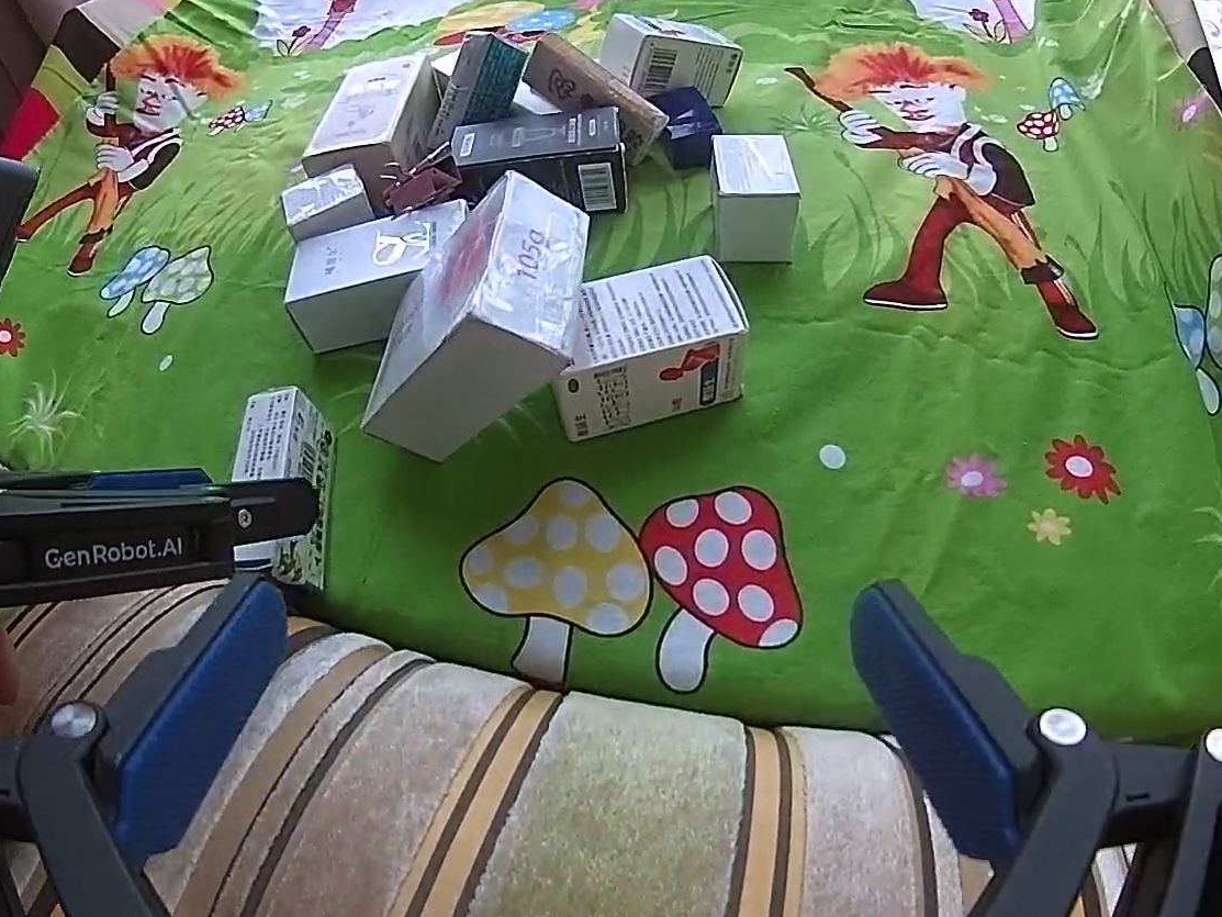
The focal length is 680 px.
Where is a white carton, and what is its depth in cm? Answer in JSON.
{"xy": [658, 335], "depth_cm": 22.3}
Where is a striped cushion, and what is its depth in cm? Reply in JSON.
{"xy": [701, 905], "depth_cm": 11.0}
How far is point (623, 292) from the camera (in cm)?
23.7
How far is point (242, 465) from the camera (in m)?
0.23
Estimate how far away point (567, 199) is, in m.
0.32
